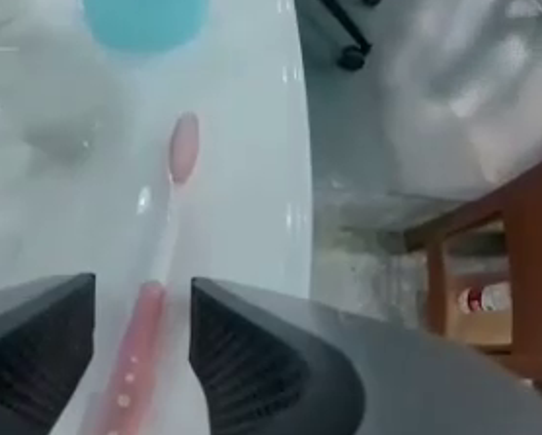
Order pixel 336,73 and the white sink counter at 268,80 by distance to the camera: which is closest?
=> white sink counter at 268,80
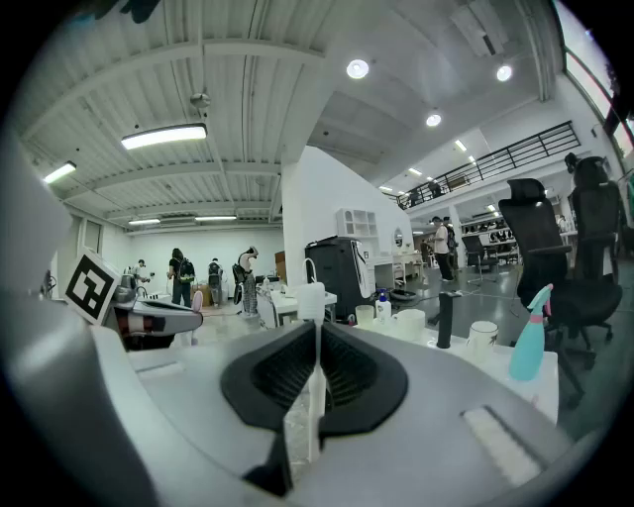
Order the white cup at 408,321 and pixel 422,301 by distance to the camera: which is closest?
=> white cup at 408,321
